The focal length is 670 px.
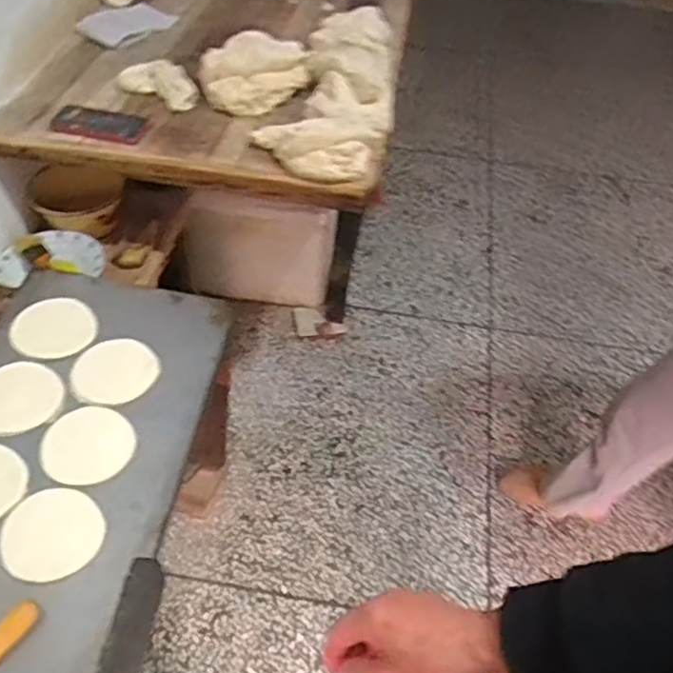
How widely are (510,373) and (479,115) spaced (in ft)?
3.799

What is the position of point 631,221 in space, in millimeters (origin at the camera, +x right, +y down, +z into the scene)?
(985, -384, 2246)

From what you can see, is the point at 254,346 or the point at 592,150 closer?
the point at 254,346

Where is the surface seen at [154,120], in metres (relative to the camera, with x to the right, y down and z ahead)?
(-0.336, -0.398, 1.232)

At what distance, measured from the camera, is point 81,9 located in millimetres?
1461

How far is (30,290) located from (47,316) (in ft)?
0.347

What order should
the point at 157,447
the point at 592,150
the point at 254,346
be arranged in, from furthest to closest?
the point at 592,150
the point at 254,346
the point at 157,447

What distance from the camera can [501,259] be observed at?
2.096 metres

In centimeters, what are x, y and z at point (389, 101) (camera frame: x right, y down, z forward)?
(9.7, -42.8, 122.4)

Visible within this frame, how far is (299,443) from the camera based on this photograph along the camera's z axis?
1645 mm

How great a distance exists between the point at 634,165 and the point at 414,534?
170.3 centimetres

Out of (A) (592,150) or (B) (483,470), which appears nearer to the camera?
(B) (483,470)

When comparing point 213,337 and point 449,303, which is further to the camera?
point 449,303

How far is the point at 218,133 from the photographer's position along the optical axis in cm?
121.5

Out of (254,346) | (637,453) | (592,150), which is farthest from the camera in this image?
(592,150)

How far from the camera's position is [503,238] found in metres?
2.158

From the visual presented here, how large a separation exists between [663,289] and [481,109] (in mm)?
930

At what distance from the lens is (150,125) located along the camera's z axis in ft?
4.019

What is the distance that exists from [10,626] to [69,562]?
9.0cm

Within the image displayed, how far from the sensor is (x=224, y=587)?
140.2 centimetres

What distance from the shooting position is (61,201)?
1.364m

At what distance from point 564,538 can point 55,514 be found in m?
1.130

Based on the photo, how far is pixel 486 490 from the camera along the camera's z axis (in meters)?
1.576
